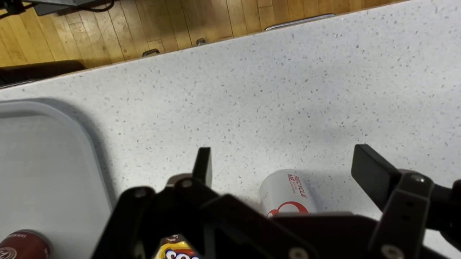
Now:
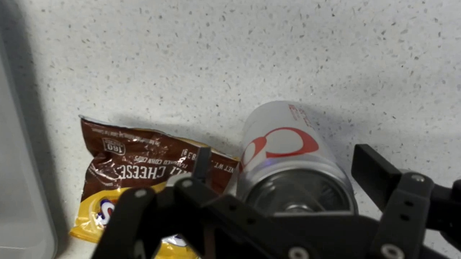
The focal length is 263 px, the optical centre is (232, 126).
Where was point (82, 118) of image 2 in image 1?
hidden
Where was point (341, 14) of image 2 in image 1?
[314, 115]
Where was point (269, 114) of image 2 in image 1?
[277, 187]
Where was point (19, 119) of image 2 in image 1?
[108, 204]
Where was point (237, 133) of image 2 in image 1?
[255, 192]
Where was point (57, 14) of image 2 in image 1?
[129, 135]
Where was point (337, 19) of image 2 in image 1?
[312, 118]
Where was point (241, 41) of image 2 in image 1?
[252, 137]
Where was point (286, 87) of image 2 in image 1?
[284, 161]
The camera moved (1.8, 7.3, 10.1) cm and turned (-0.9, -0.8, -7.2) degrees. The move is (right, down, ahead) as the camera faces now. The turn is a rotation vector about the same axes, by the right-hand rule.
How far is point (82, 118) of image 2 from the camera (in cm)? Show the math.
In image 1: hidden, so can't triangulate
Estimated depth ~ 19.2 cm
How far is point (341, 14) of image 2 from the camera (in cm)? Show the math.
In image 1: (314, 115)
Lens distortion: small
Without the rotation = (314, 115) rotated by (0.9, 0.8, 7.2) degrees = (319, 121)
Shift in y = 121 - 14 = 107 px
Pixels from centre = 121 - 126 = -5 px
Depth = (focal length * move down - pixels from centre * move ahead) / shift = (263 * 7.3 - (-5) * 10.1) / 107 = (1919.9 - (-50.5)) / 107 = 1970.4 / 107 = 18.4 cm
